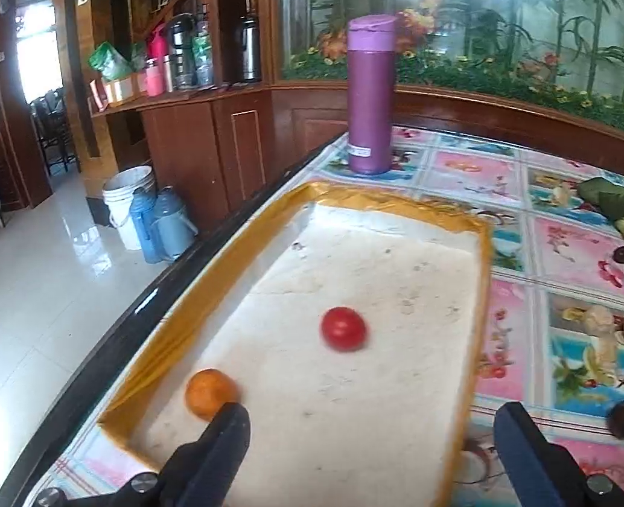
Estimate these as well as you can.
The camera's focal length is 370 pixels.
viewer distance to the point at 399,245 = 34.7 cm
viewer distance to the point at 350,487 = 17.0 cm
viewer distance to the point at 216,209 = 163.0 cm
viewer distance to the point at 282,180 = 47.7 cm
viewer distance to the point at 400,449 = 18.6 cm
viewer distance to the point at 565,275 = 30.1 cm
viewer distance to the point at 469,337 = 24.7 cm
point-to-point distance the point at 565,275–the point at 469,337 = 14.9 cm
